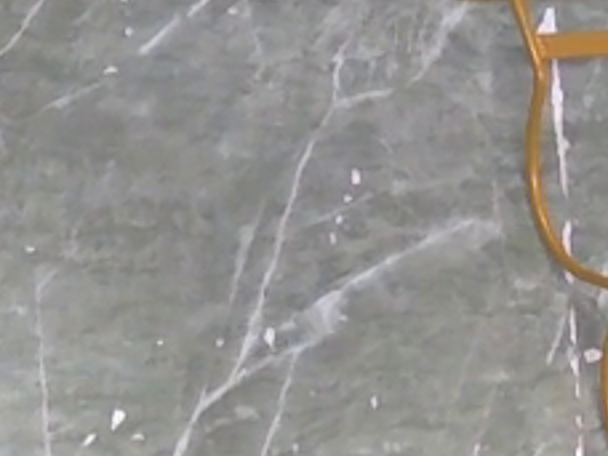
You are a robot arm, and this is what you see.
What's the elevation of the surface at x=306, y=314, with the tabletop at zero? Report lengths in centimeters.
Measured up from the tabletop, the surface at x=306, y=314 is at 0 centimeters.
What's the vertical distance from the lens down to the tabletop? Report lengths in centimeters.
The camera is 38 centimeters above the tabletop.
